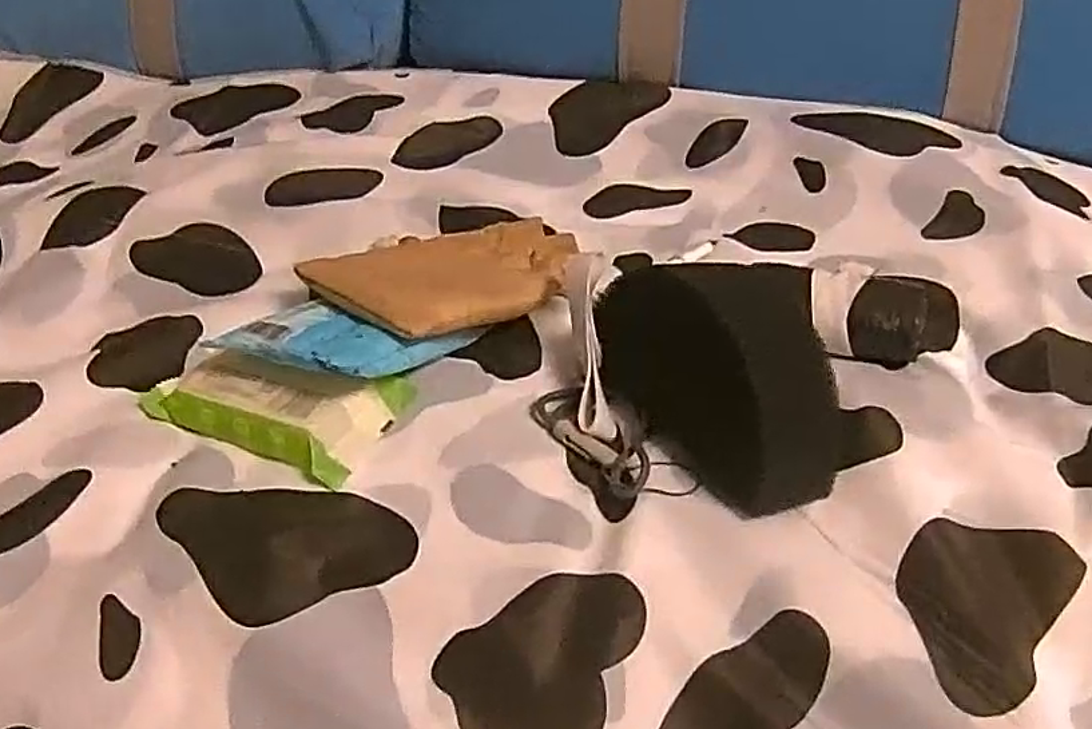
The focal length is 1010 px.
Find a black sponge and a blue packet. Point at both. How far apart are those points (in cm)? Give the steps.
Black sponge: pixel (711, 349), depth ≈ 35.9 cm
Blue packet: pixel (310, 337), depth ≈ 39.0 cm
Gap across the image ≈ 16.2 cm
Depth gap = 39.0 - 35.9 = 3.1 cm
Total distance = √(gap across the image² + depth gap²) = √(16.2² + 3.1²) = 16.5 cm
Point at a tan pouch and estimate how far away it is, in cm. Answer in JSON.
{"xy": [481, 277], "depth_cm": 44.5}
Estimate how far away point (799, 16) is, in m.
0.593
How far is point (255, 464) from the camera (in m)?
0.384
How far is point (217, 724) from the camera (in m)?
0.304
